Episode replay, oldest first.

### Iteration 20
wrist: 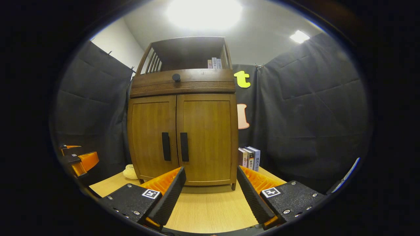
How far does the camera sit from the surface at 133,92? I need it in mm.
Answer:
433mm
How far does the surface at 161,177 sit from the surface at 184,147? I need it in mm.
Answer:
334mm
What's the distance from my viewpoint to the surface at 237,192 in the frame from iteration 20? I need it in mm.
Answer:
504mm
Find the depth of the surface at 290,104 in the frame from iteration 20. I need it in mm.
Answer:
728mm

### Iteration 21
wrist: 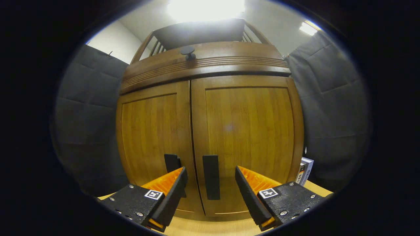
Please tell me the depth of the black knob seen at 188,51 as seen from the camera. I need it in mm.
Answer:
218mm
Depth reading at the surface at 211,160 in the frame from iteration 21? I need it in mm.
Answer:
198mm
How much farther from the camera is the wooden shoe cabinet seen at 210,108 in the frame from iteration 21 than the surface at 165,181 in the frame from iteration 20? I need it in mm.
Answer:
132mm
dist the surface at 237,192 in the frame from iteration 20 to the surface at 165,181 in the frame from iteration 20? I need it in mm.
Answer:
635mm
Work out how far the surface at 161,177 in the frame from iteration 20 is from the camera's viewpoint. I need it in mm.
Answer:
106mm
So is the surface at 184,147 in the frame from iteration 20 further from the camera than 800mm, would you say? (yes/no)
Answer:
no
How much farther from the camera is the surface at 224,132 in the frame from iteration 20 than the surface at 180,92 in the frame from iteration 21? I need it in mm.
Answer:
232mm
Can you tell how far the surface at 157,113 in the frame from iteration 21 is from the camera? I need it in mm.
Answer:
243mm
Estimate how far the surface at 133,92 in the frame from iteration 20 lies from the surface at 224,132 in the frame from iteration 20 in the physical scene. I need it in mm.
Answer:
528mm
